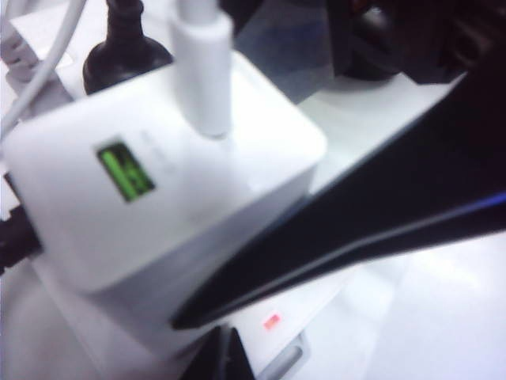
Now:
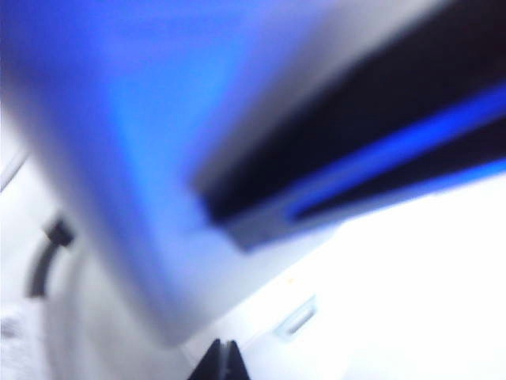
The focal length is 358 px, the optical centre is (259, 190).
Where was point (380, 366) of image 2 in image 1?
out of view
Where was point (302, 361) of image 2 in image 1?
out of view
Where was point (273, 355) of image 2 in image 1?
out of view
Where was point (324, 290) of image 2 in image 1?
[314, 321]
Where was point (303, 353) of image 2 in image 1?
out of view
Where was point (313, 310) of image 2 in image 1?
[302, 347]
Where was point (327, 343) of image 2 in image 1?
out of view
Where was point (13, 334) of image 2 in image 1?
out of view
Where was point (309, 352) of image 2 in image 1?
out of view
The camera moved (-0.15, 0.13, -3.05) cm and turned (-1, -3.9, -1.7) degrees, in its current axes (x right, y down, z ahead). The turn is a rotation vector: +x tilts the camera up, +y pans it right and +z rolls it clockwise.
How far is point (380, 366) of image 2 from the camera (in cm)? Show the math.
Match in image 1: out of view, so can't triangulate
Estimated depth ≈ 15.5 cm
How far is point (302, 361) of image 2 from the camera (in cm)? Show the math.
Match in image 1: out of view, so can't triangulate
Estimated depth ≈ 15.1 cm
